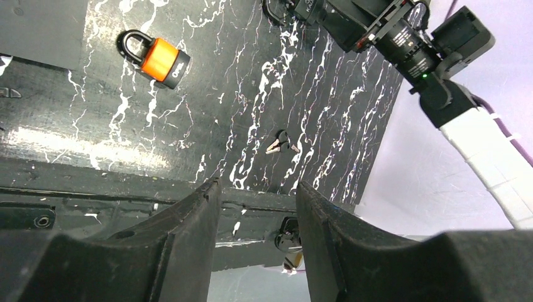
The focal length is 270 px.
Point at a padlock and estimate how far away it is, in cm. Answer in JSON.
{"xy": [163, 63], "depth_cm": 30.7}
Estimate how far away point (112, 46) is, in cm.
28.8
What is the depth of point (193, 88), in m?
0.364
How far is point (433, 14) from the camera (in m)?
0.819
